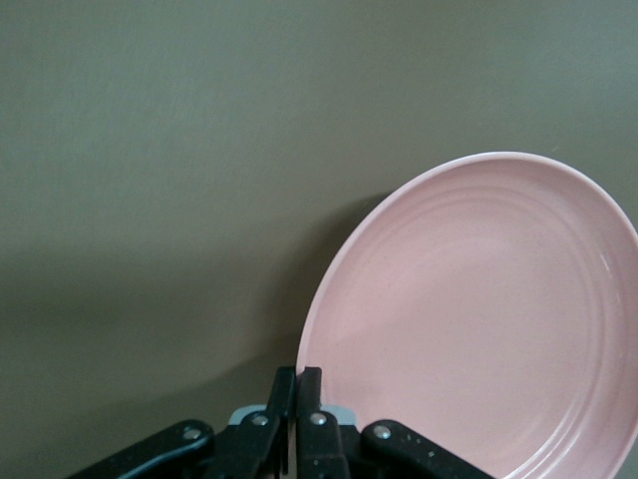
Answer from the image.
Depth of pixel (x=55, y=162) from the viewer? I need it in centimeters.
14.3
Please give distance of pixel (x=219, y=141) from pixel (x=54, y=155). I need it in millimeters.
63
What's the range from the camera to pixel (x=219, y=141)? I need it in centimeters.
17.1
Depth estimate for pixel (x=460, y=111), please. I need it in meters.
0.235
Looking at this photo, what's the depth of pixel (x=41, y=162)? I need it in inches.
5.6
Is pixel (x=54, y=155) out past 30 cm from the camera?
No.
